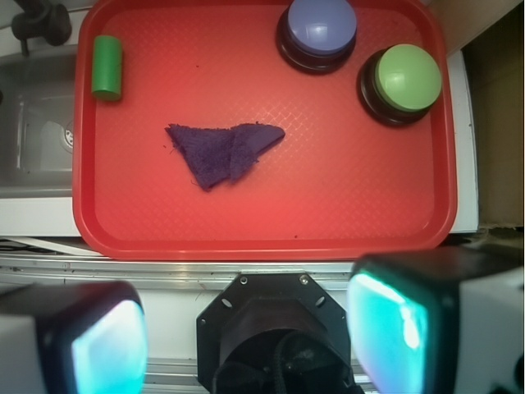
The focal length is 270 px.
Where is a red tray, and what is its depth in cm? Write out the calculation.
Location: (263, 222)
Edge pixels: (75, 130), (453, 130)
Size in pixels = 453 - 75 = 378 px
Actual size ≈ 44.1 cm
Depth = focal length · actual size / size in pixels = 270 · 44.1 / 378 = 31.5 cm
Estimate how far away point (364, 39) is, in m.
0.316
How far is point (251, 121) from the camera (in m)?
0.312
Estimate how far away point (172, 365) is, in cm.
30.7
